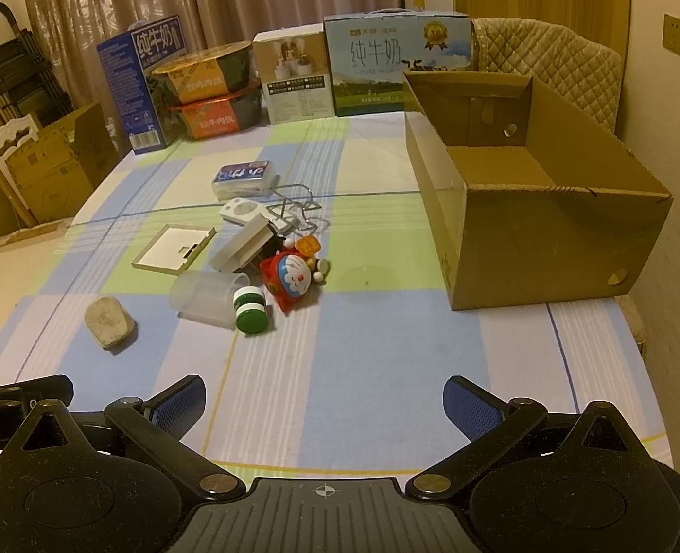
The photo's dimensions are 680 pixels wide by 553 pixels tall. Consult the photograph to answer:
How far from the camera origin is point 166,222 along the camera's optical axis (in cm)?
47.7

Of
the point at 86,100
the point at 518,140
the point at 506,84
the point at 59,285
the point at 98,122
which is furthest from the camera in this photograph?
the point at 86,100

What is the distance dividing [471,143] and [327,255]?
323mm

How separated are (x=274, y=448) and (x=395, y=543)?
227 millimetres

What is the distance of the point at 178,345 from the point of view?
32.0cm

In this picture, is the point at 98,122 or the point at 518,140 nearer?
the point at 518,140

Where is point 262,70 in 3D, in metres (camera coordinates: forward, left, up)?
(0.591, 0.141, 0.386)

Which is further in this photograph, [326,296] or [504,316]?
[326,296]

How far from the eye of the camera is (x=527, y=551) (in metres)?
0.036

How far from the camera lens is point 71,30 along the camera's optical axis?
114.9 cm

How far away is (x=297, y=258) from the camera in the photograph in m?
0.328

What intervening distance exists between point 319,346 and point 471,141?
417 mm

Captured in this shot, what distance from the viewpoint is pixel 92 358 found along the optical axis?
12.39 inches

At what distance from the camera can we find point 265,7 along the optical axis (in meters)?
1.250

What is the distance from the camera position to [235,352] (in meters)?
0.310

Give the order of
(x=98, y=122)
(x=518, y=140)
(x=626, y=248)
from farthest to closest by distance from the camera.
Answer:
(x=98, y=122) > (x=518, y=140) > (x=626, y=248)

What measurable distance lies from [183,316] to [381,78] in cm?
54.3

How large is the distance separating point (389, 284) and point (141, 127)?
24.79 inches

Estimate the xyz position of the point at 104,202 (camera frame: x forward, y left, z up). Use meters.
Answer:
(0.557, 0.430, 0.141)

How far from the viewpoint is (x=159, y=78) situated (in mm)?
548

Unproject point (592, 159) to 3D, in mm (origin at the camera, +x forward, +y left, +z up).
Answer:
(337, -298, 140)

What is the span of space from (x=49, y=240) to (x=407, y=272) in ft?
4.347

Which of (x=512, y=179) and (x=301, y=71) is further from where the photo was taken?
(x=301, y=71)
